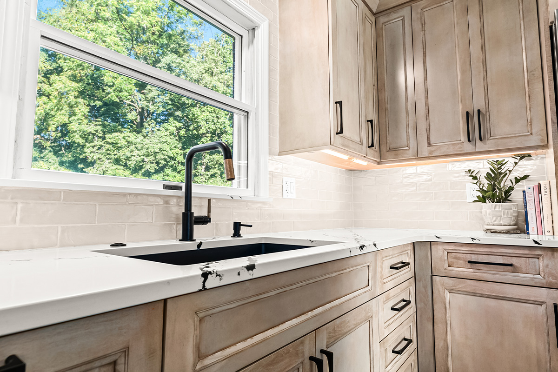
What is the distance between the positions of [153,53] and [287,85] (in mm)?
830

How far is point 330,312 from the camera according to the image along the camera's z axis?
1010 millimetres

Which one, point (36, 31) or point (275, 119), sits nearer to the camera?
point (36, 31)

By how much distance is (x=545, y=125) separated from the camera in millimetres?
1812

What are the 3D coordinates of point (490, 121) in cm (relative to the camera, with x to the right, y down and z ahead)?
(130, -40, 196)

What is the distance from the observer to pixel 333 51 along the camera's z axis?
5.91ft

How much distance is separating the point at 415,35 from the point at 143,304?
8.04 feet

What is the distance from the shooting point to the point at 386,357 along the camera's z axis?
54.6 inches

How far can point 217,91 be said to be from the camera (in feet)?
5.67

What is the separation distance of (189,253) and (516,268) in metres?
1.54

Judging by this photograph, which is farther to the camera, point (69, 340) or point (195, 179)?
point (195, 179)

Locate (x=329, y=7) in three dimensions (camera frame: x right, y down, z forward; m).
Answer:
(0.29, -1.01, 1.81)

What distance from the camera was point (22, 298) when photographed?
420 millimetres

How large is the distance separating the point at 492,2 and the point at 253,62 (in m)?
1.54

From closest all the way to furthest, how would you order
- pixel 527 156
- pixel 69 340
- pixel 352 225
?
pixel 69 340 < pixel 527 156 < pixel 352 225

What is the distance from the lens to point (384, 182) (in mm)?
2598

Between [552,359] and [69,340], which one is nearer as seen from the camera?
[69,340]

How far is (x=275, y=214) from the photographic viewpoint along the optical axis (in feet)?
6.14

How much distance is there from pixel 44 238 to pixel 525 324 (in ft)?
6.66

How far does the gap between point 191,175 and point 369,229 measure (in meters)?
1.69

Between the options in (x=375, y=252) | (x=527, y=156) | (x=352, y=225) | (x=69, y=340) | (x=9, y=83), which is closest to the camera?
(x=69, y=340)

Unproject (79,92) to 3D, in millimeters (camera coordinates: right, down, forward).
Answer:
(-718, -338, 1149)

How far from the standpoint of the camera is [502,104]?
6.34ft
